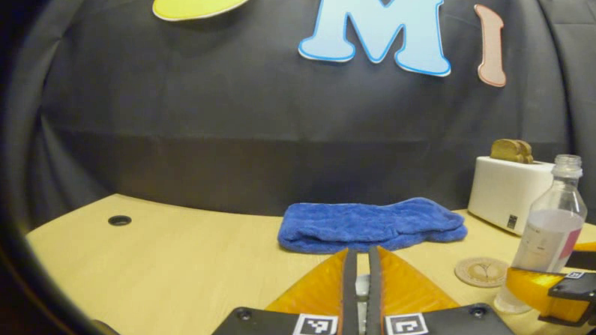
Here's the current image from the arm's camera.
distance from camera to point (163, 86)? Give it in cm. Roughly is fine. That's 47 cm.
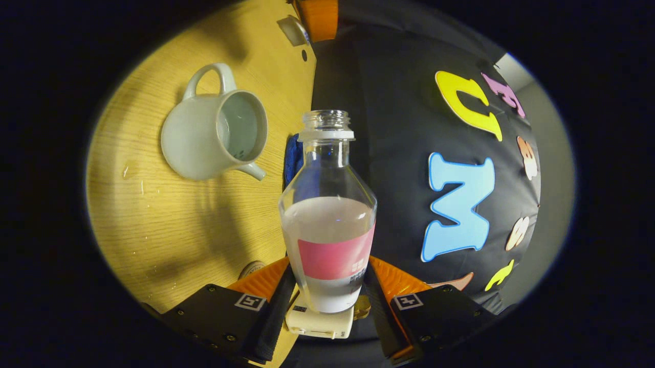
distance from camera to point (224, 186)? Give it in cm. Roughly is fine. That's 17 cm.
